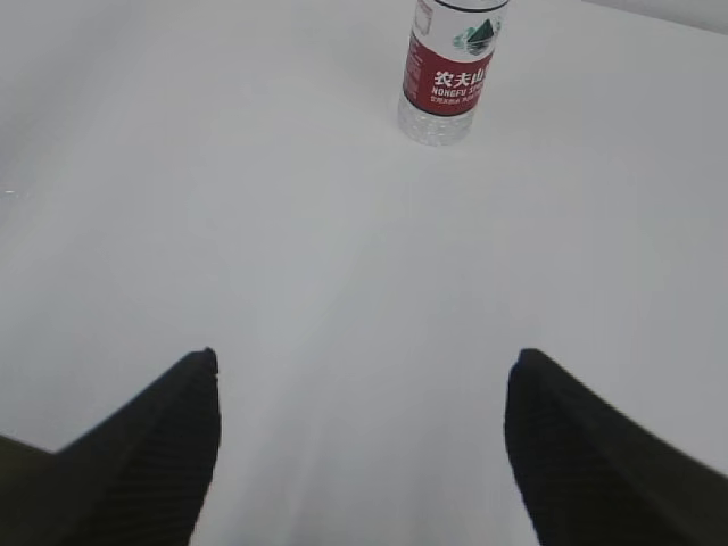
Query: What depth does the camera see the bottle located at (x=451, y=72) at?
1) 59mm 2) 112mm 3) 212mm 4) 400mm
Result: 4) 400mm
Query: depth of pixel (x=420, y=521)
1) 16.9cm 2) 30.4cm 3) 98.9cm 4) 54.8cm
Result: 2) 30.4cm
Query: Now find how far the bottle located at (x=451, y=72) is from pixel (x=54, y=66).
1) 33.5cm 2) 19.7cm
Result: 1) 33.5cm
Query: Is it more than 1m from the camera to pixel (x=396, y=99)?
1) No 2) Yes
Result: 1) No
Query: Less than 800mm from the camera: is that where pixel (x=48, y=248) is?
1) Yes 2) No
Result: 1) Yes
